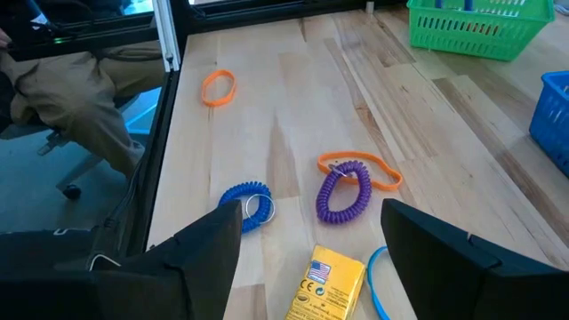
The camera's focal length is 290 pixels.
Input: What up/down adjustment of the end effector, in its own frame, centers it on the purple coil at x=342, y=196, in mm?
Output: Down 62 mm.
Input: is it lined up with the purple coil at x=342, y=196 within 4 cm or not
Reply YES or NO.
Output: NO.
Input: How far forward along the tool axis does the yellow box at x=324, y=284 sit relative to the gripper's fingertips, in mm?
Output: ~55 mm.
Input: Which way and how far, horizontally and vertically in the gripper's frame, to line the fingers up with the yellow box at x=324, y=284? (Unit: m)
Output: Right 0.012 m, down 0.089 m.
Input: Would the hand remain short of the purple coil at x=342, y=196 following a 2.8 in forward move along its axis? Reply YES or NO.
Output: YES.
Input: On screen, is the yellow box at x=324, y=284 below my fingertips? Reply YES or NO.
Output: YES.
